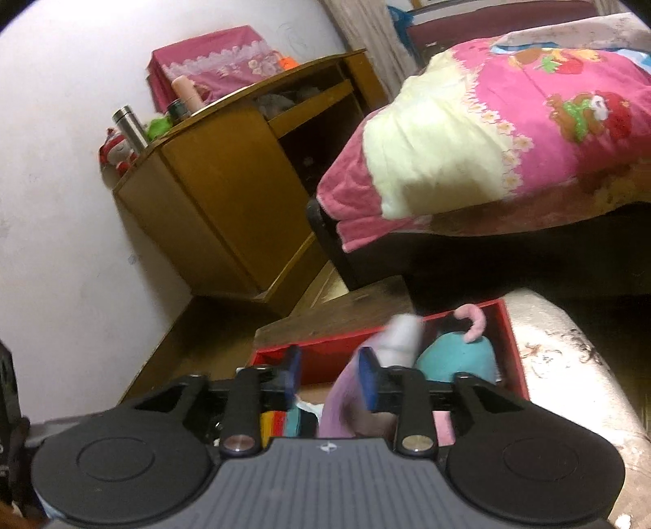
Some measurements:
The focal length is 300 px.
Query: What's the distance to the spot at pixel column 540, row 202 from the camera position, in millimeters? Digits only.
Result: 275
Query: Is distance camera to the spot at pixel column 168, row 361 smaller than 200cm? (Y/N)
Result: Y
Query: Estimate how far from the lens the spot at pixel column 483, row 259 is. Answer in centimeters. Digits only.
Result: 36.9
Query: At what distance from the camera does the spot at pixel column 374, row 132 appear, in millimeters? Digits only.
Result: 373
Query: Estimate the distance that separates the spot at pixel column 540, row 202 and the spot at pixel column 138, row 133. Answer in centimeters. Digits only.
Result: 95.9
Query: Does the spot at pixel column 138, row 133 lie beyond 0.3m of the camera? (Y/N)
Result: Y
